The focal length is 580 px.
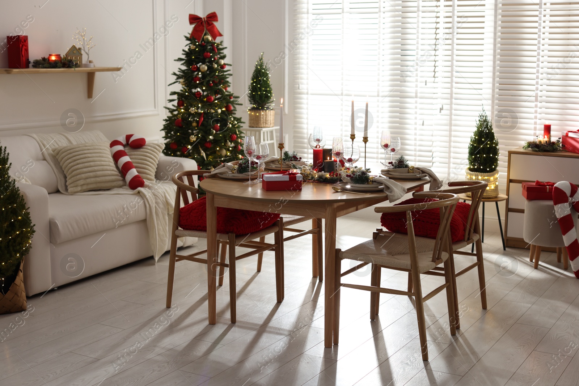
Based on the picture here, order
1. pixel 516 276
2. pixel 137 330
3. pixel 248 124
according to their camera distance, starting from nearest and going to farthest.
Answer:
pixel 137 330 → pixel 516 276 → pixel 248 124

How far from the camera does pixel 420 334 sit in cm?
269

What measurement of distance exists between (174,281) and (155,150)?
1280mm

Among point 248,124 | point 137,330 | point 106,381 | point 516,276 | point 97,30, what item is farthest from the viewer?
point 248,124

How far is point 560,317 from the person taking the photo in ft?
10.6

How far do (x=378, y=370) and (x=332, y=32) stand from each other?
3880mm

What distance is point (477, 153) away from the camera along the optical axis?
468 centimetres

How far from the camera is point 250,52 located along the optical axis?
241 inches

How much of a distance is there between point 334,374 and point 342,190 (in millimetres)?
880

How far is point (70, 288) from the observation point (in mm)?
3699

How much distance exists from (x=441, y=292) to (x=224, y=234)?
146cm

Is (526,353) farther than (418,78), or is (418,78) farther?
(418,78)

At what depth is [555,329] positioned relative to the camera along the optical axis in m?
3.07

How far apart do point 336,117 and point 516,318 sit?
306 centimetres

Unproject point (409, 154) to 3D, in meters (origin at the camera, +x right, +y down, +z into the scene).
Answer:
(1.14, -0.37, 5.49)

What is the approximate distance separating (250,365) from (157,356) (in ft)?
1.49

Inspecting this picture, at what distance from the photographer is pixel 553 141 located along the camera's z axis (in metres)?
4.59

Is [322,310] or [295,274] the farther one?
[295,274]

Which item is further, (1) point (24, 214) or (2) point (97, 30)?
(2) point (97, 30)

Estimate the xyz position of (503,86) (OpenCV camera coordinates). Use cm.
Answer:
(185, -92, 500)

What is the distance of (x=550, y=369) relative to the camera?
2619 mm

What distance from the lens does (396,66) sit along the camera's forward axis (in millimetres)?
5418

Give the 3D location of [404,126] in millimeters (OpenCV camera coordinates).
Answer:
(1085, -627, 5484)
